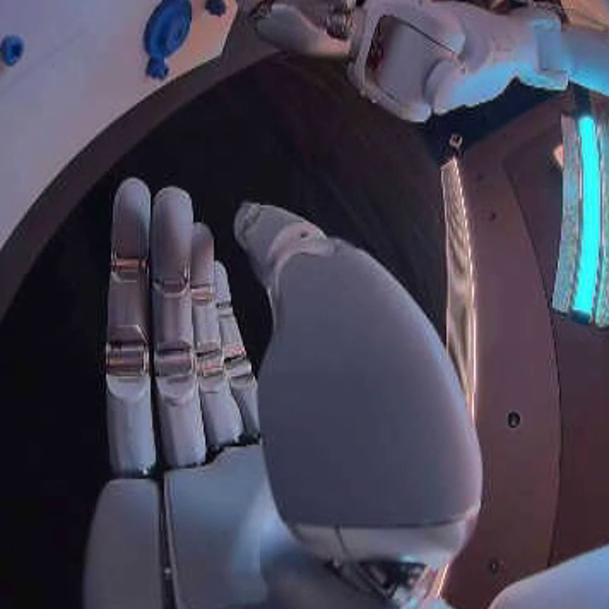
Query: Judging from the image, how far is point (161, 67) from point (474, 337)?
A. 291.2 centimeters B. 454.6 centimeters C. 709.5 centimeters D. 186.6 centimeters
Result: D.
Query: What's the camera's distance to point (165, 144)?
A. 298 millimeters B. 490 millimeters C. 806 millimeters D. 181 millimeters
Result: A.
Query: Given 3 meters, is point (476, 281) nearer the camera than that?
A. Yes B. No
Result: A.
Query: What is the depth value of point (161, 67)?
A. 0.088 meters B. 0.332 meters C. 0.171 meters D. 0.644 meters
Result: C.
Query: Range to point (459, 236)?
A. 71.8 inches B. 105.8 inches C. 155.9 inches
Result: A.
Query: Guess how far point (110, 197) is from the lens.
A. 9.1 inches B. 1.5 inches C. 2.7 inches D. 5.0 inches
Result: A.
